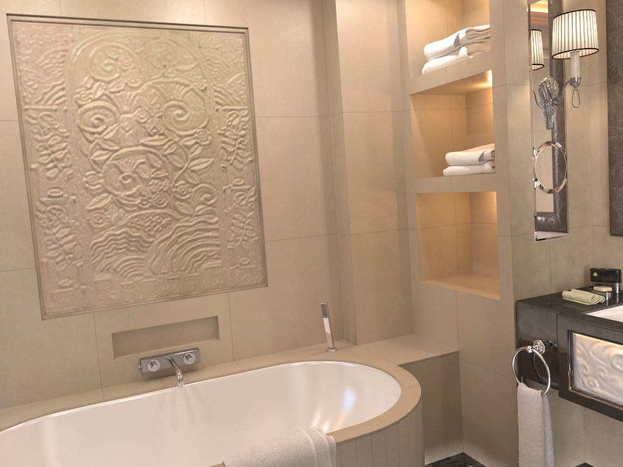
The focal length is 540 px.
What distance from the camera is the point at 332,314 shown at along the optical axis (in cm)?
300

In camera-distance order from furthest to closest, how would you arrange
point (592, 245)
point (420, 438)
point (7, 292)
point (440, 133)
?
point (440, 133), point (592, 245), point (7, 292), point (420, 438)

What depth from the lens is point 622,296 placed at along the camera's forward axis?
7.49 feet

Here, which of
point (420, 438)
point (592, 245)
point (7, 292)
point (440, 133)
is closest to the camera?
point (420, 438)

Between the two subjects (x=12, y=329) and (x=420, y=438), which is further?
(x=12, y=329)

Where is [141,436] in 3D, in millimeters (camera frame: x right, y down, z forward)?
(-752, 900, 2385)

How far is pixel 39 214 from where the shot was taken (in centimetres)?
239

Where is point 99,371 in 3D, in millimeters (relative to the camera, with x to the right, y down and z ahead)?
(-986, 641, 2508)

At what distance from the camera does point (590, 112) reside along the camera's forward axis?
96.9 inches

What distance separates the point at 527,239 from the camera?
2350 mm

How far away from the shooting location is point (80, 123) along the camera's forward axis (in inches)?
96.2

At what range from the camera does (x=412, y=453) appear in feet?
6.77

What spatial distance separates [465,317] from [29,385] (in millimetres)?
2033

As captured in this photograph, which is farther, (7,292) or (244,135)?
(244,135)

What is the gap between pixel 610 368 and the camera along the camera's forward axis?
192 centimetres

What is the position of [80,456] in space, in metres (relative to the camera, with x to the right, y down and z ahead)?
(-0.98, 0.95, 2.28)

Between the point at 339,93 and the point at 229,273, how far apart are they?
1.09m

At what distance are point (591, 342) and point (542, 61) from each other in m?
1.19

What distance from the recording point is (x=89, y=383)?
2.49 metres

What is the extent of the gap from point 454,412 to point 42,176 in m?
2.26

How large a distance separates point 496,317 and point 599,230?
0.63 meters

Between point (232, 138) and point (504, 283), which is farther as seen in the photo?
point (232, 138)

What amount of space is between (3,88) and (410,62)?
6.37ft
